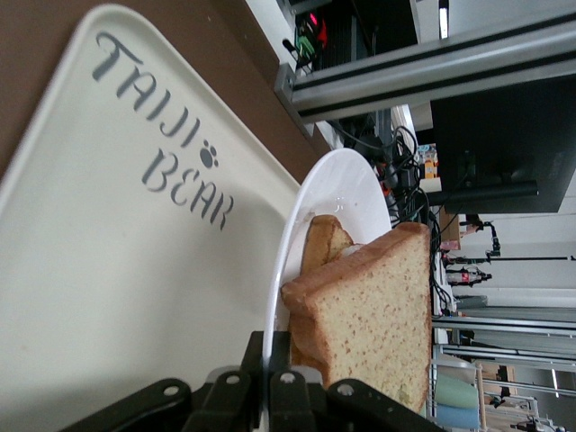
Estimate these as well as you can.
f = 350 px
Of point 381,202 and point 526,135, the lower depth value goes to point 381,202.
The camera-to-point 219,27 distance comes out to 28 centimetres.
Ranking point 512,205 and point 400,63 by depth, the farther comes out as point 512,205.
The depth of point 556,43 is 27 centimetres.
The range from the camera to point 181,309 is 22 centimetres.
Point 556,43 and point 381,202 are 19 centimetres apart.
